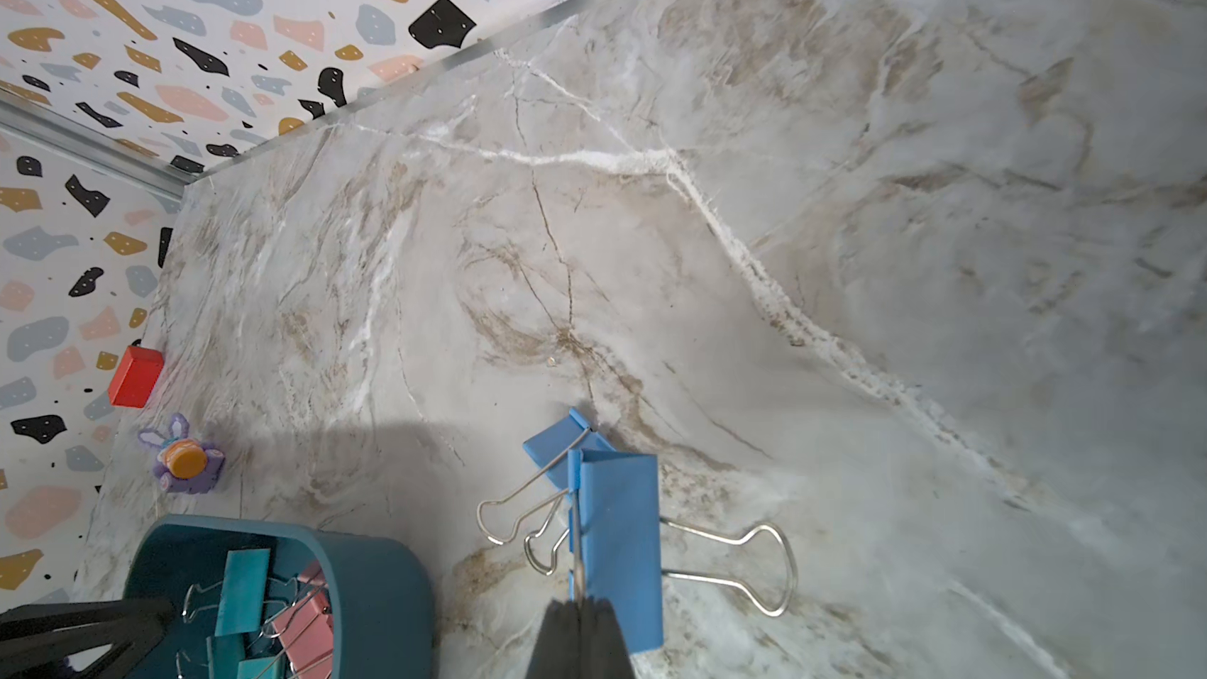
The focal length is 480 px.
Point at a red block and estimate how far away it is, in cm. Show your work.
Location: (140, 367)
Opposite edges: (122, 405), (148, 349)
Size in the image = sqrt((148 - 122)^2 + (405 - 349)^2) = 62 px
True size: about 6.5 cm
Distance = focal length * true size / size in the image = 480 * 6.5 / 62 = 50.3 cm
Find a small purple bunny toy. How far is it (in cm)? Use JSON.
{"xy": [187, 467], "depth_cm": 39.7}
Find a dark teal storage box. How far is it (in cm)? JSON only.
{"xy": [376, 577], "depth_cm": 23.0}
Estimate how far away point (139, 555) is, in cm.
32.0
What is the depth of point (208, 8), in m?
0.40
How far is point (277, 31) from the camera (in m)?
0.41
